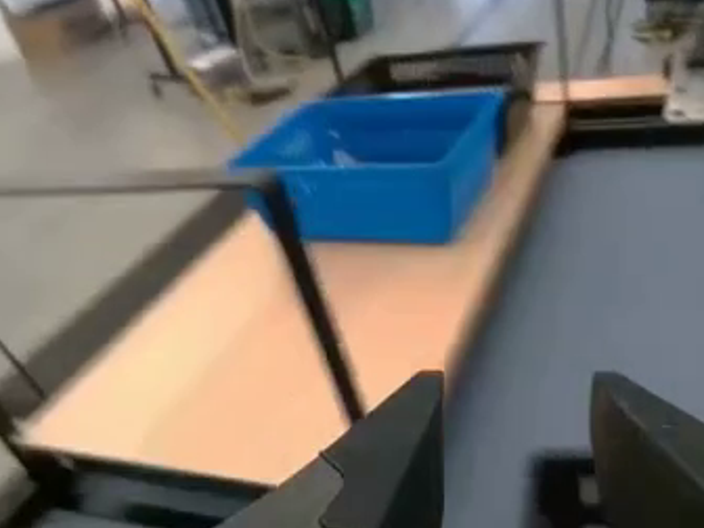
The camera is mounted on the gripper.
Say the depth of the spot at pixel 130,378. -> Maybe 0.366m.
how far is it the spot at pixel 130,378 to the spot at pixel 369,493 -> It's about 0.322m.
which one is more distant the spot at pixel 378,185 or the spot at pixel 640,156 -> The spot at pixel 640,156 is more distant.
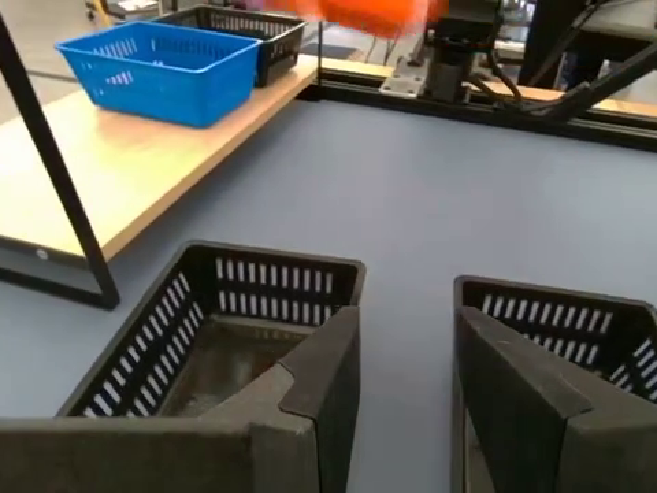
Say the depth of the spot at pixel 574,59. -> Maybe 0.824m.
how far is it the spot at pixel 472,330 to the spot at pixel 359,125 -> It's about 0.481m.
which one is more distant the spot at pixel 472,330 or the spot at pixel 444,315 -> The spot at pixel 444,315 is more distant.
